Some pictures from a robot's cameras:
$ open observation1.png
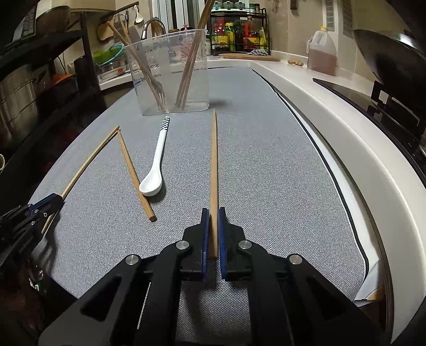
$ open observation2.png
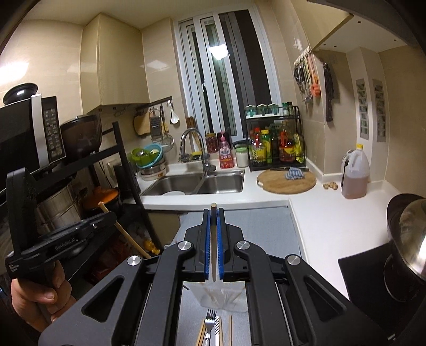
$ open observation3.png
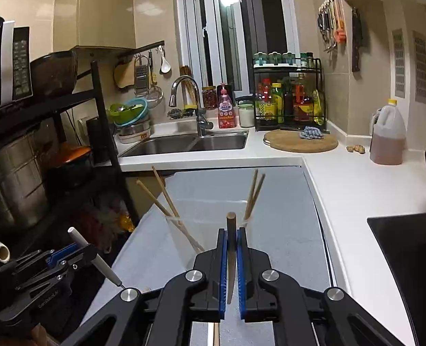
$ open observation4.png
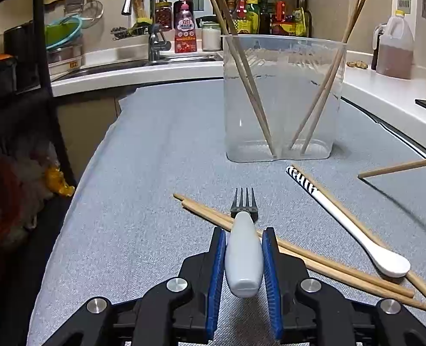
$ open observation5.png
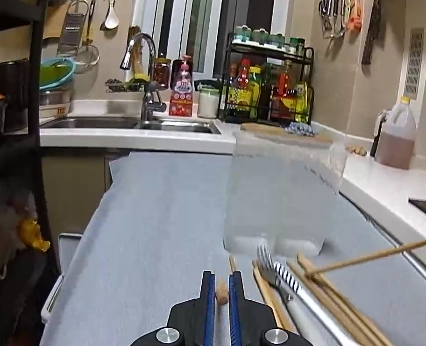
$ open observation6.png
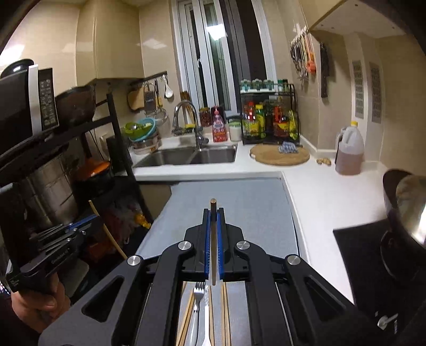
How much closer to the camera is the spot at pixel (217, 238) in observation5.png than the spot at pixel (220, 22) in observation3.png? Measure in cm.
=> 74.4 cm.
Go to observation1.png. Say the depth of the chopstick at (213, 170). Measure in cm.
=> 17.0 cm.
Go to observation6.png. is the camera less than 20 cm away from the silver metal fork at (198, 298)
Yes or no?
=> No.
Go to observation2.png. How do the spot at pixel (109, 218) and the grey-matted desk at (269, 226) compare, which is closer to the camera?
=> The spot at pixel (109, 218).
